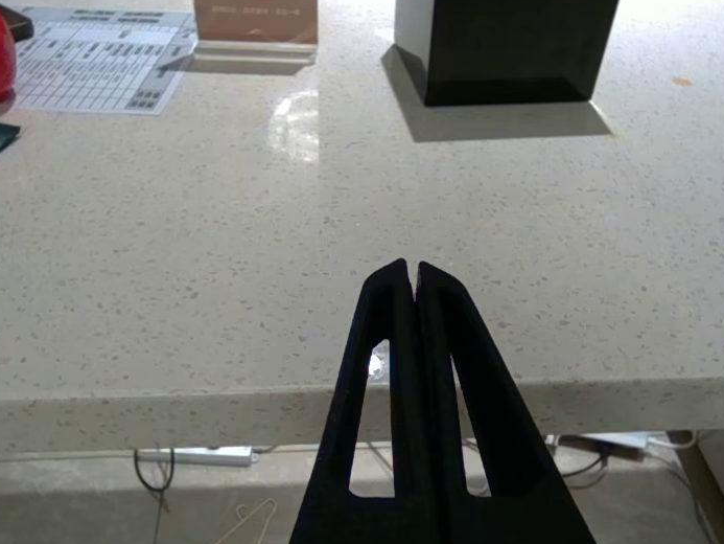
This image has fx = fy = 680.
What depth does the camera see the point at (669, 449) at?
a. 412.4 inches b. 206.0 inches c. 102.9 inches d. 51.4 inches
d

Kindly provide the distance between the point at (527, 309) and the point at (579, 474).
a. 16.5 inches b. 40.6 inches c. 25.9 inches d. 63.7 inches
b

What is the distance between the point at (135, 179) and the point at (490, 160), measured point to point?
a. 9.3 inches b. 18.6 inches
a

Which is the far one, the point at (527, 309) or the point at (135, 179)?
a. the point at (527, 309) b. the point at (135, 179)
b

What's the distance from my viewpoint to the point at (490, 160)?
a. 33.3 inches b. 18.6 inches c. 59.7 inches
b

